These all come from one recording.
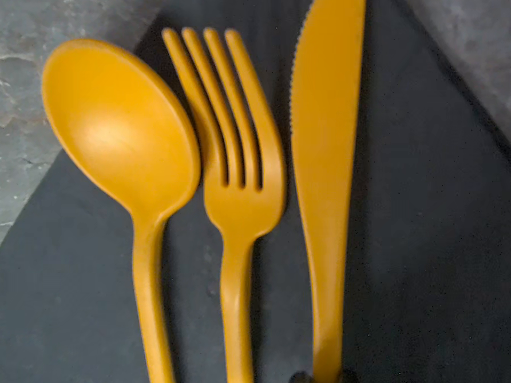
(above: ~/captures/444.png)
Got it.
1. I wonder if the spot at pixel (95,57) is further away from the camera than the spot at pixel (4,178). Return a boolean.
False
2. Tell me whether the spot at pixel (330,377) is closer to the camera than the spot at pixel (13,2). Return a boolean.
True
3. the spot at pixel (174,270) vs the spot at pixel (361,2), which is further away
The spot at pixel (174,270)
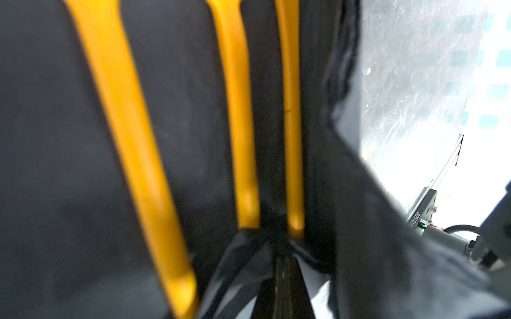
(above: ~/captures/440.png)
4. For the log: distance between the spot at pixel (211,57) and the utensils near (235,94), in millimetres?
Approx. 12 millimeters
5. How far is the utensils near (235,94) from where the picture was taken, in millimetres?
Approx. 71 millimeters
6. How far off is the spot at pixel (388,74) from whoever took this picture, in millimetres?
Approx. 145 millimeters
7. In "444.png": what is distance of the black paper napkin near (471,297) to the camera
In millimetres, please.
Approx. 83 millimeters
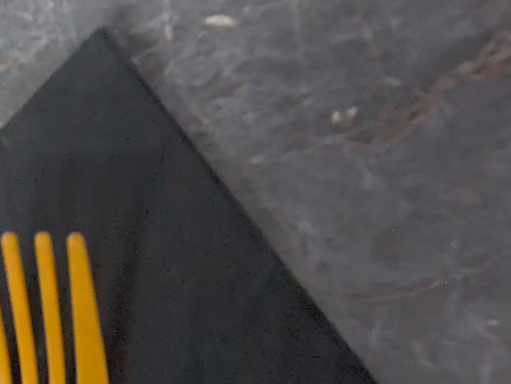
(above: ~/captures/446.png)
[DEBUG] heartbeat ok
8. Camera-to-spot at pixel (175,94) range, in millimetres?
Approx. 96 millimeters
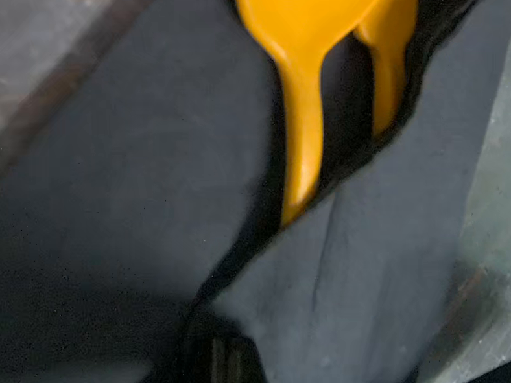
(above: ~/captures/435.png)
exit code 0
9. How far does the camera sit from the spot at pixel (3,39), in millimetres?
Approx. 55 millimeters
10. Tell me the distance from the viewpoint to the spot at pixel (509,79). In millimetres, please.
Approx. 157 millimeters
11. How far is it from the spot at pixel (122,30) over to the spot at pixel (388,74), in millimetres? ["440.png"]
Approx. 160 millimeters
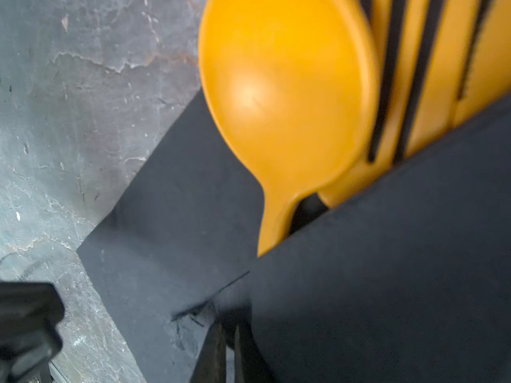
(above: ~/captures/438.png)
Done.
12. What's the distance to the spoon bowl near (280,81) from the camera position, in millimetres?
Approx. 55 millimeters
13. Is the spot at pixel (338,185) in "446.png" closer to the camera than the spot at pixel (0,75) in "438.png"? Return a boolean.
True
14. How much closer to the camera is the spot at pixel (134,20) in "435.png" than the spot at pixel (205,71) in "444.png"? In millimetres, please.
23 millimeters
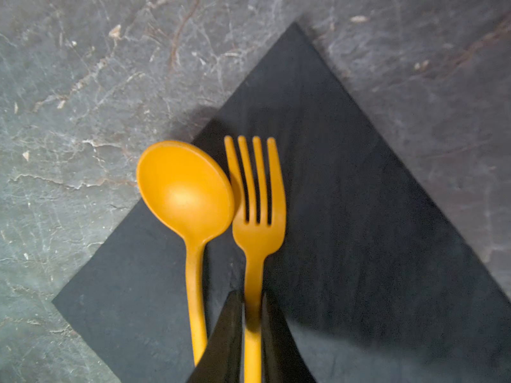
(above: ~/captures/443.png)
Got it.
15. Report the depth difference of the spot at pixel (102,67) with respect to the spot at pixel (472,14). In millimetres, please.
Approx. 33 millimeters
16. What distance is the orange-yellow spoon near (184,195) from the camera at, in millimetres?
Approx. 88 millimeters
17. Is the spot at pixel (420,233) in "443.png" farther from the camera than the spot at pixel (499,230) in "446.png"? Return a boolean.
False
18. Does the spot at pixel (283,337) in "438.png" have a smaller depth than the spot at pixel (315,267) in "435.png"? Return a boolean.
True
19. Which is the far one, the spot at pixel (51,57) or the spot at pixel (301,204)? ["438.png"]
The spot at pixel (51,57)
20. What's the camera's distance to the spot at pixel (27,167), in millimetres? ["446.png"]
Approx. 90 millimeters
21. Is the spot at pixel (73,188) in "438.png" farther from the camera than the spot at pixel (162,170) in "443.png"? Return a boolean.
True
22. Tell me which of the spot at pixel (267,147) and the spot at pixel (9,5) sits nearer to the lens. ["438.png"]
The spot at pixel (267,147)
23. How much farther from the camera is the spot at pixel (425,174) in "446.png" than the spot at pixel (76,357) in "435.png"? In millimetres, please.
24 millimeters
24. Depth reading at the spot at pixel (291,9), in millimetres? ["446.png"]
Approx. 99 millimeters
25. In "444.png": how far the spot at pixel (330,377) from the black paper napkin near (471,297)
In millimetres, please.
Approx. 37 millimeters
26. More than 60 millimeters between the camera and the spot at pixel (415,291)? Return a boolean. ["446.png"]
True
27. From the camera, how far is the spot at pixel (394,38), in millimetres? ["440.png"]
Approx. 137 millimeters
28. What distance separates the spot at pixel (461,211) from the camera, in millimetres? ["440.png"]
Approx. 511 millimeters
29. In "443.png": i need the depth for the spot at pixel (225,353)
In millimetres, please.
Approx. 64 millimeters
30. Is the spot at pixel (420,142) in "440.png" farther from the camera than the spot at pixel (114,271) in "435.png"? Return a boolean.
True
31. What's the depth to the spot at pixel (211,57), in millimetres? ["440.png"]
Approx. 65 millimeters
